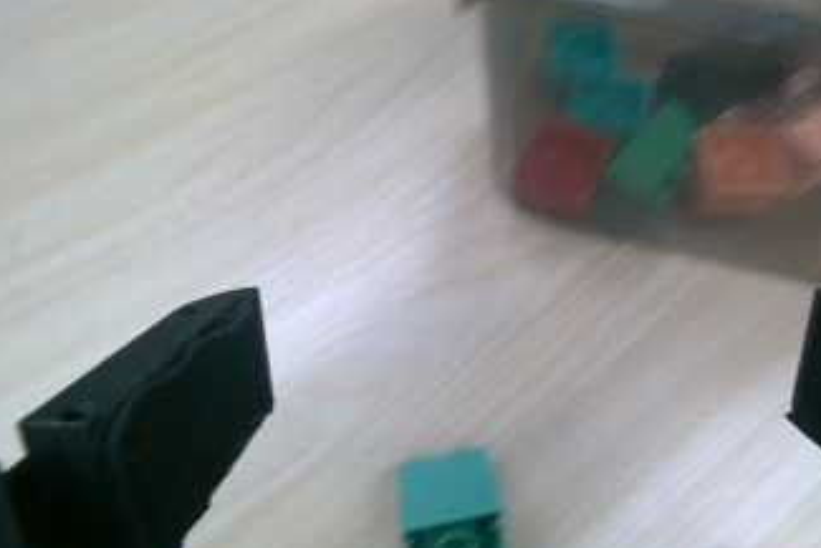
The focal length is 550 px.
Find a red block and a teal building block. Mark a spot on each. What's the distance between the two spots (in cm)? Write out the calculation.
Red block: pixel (569, 150), depth ≈ 19.0 cm
Teal building block: pixel (450, 496), depth ≈ 17.7 cm
Offset across the image ≈ 12.2 cm
Depth offset = 19.0 - 17.7 = 1.3 cm
Straight-line distance = sqrt(offset across the image^2 + depth offset^2) = sqrt(12.2^2 + 1.3^2) = 12.3 cm
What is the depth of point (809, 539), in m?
0.194
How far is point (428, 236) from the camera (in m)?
0.241
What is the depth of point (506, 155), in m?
0.213
